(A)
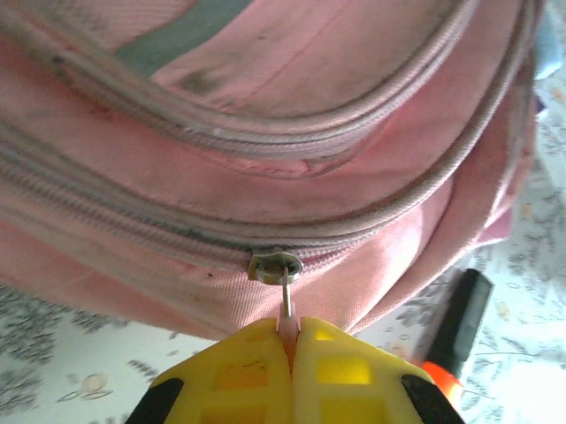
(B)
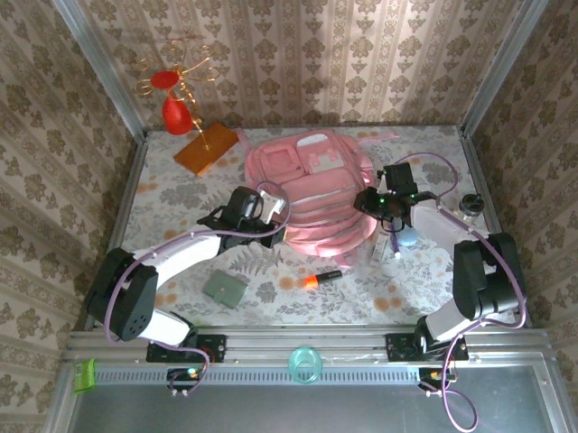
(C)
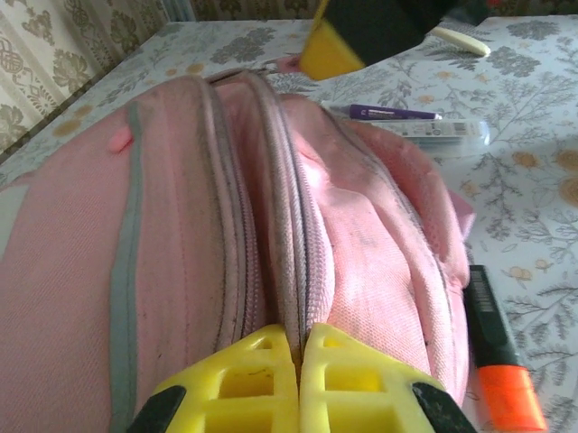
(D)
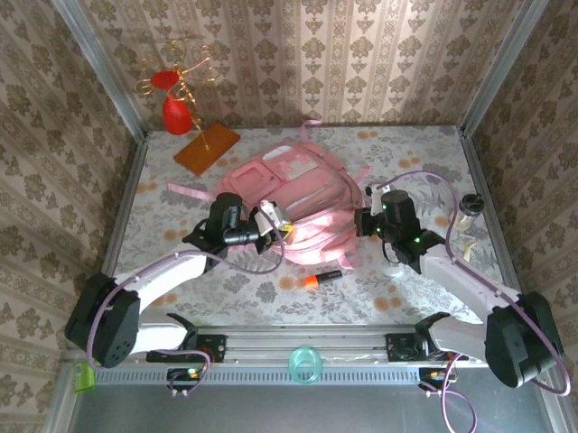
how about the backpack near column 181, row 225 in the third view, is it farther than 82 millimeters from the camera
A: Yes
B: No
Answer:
A: Yes
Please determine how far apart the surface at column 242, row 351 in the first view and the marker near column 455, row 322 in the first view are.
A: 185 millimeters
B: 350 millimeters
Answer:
A: 185 millimeters
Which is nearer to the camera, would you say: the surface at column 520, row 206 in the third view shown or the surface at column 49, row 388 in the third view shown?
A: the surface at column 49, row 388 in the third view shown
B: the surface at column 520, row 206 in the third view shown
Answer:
A: the surface at column 49, row 388 in the third view shown
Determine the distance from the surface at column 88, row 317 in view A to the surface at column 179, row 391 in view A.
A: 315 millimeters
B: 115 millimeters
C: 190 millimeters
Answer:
B: 115 millimeters
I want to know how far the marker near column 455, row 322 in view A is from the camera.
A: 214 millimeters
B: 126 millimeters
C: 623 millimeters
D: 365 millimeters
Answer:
A: 214 millimeters
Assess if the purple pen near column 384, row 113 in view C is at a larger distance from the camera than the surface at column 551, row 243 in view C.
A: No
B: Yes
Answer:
B: Yes
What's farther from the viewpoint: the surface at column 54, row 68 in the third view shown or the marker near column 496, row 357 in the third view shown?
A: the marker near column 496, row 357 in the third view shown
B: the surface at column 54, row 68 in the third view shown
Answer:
B: the surface at column 54, row 68 in the third view shown
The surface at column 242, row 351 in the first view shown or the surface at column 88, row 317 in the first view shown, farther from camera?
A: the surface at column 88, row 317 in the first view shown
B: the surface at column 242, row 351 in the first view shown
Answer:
A: the surface at column 88, row 317 in the first view shown
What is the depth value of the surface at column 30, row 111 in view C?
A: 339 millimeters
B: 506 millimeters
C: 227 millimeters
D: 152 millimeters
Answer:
B: 506 millimeters
